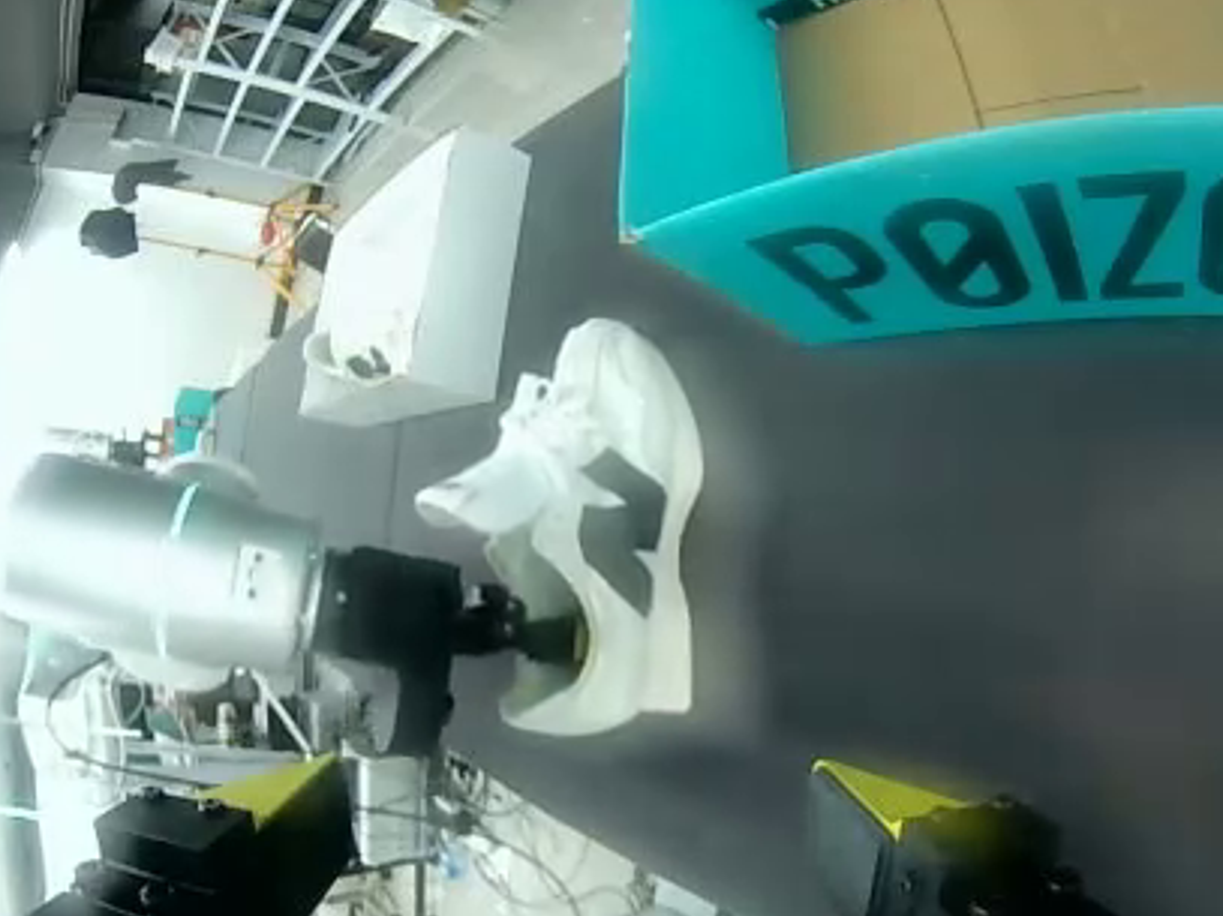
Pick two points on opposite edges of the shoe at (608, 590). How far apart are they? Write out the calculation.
Physical size: about 24.1 cm
Endpoints: (521, 379), (657, 709)
Apparent size = sqrt((657 - 521)^2 + (709 - 379)^2) = 357 px
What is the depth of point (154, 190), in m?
3.512
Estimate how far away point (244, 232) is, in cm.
412.8
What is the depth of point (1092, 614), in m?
0.229
